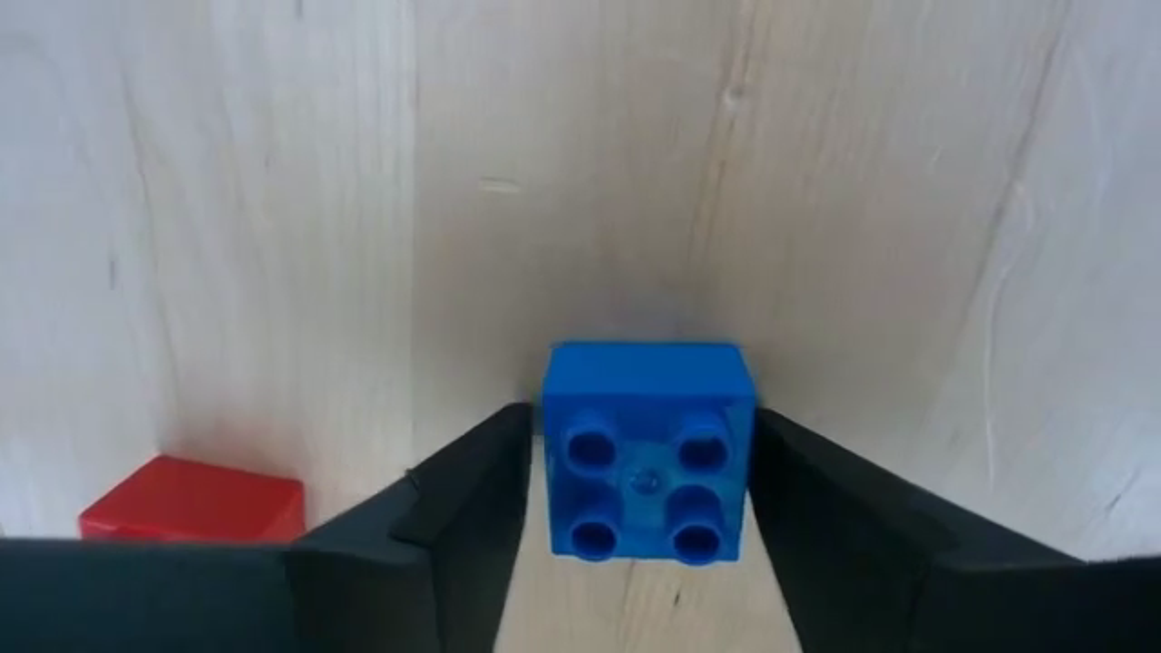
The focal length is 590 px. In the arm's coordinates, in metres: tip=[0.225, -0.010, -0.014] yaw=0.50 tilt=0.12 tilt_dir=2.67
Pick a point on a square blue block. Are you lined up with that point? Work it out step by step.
Square blue block: at (644, 456)
Where the gripper would land: (640, 434)
Error right in the picture ≈ 0.000 m
Error up in the picture ≈ 0.006 m, after correcting for the viewing angle (in raw pixels, the point is below the landing spot)
Picture right, in the arm's axes = (cos(yaw), sin(yaw)) = (cos(0.50), sin(0.50)) = (0.878, 0.479)
Picture up, in the arm's axes = (-sin(yaw), cos(yaw)) = (-0.479, 0.878)
Move = error right × picture right + error up × picture up = 0.000 × (0.878, 0.479) + 0.006 × (-0.479, 0.878) = (-0.003, 0.005) m
Target = tip + move = (0.225, -0.010) + (-0.003, 0.005) = (0.222, -0.005) m
Length of the move = √((-0.003)² + 0.005²) = 0.006 m
Lined up (within 0.02 m)? 0.006 < 0.02, so yes
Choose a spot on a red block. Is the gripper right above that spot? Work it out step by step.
Red block: at (191, 499)
Where the gripper would land: (640, 434)
Error right in the picture ≈ -0.085 m
Error up in the picture ≈ -0.012 m
Picture right, in the arm's axes = (cos(yaw), sin(yaw)) = (cos(0.50), sin(0.50)) = (0.878, 0.479)
Picture up, in the arm's axes = (-sin(yaw), cos(yaw)) = (-0.479, 0.878)
Move = error right × picture right + error up × picture up = -0.085 × (0.878, 0.479) + (-0.012) × (-0.479, 0.878) = (-0.069, -0.051) m
Target = tip + move = (0.225, -0.010) + (-0.069, -0.051) = (0.156, -0.061) m
Length of the move = √((-0.069)² + (-0.051)²) = 0.086 m
Lined up (within 0.02 m)? 0.086 ≥ 0.02, so no
